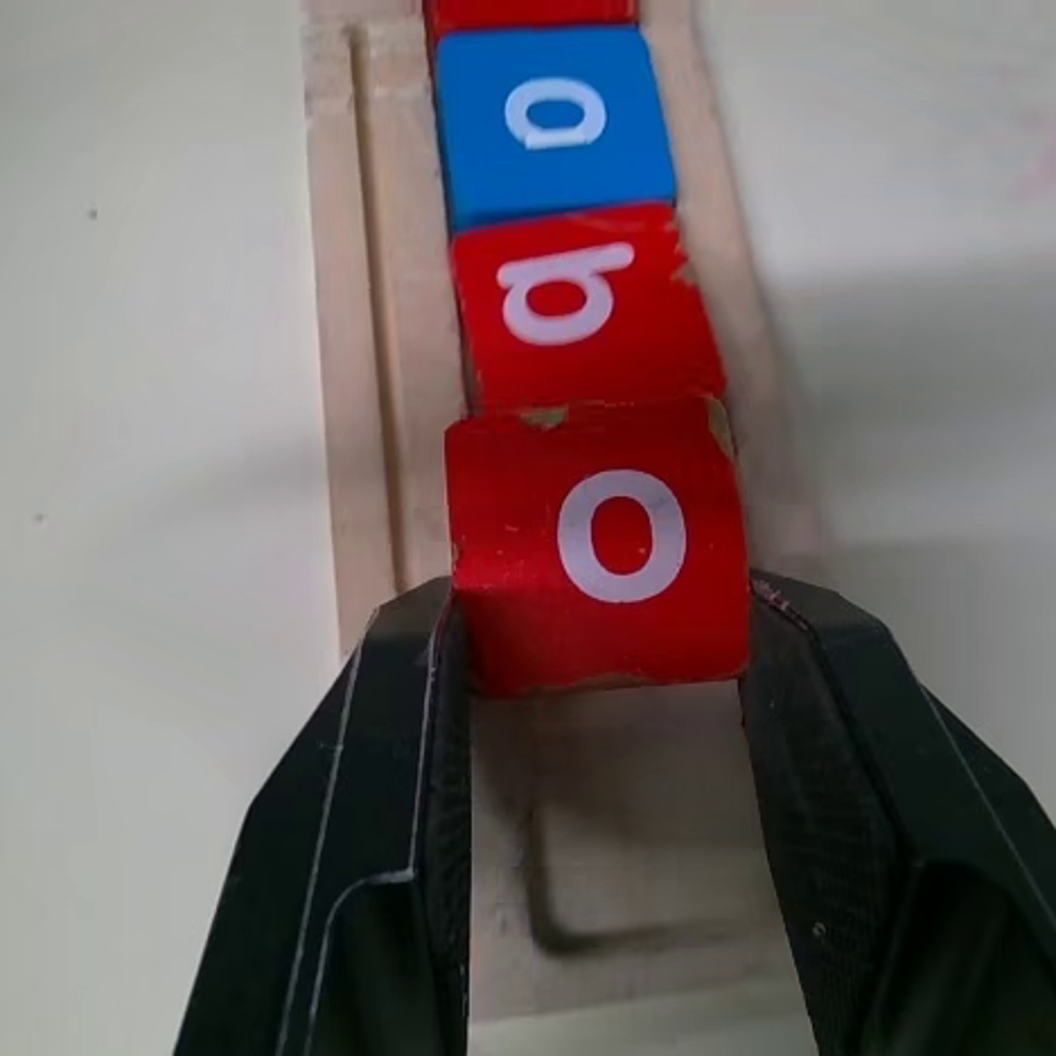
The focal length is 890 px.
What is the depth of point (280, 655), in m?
0.120
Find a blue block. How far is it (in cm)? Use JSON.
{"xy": [549, 113], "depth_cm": 13.2}
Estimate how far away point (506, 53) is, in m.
0.135
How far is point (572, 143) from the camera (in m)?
0.131
